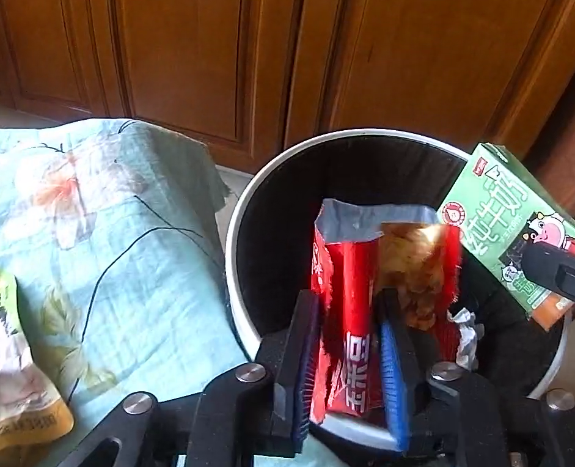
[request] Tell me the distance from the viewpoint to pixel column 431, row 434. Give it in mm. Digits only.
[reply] 65
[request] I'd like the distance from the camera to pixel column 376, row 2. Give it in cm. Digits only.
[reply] 45.2
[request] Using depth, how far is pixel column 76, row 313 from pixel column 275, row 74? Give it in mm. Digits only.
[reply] 530
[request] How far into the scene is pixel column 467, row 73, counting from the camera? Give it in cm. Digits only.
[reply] 48.7
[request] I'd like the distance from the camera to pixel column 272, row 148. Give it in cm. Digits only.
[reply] 72.8
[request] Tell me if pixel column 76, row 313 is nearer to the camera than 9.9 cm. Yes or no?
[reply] no
